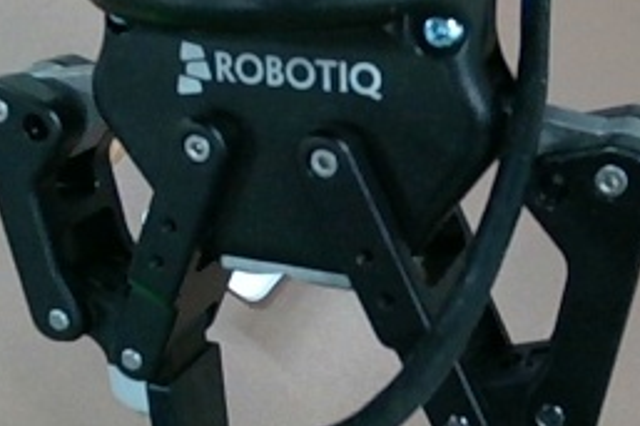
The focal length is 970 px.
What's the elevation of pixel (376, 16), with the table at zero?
43.1 centimeters
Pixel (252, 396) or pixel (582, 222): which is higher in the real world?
pixel (582, 222)
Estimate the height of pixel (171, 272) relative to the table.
38.8 centimeters
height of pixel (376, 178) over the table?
40.5 centimeters
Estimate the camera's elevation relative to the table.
55.0 centimeters
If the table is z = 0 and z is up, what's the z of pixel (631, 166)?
40.1 centimeters
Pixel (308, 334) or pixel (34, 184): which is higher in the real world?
pixel (34, 184)
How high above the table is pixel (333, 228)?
40.0 centimeters
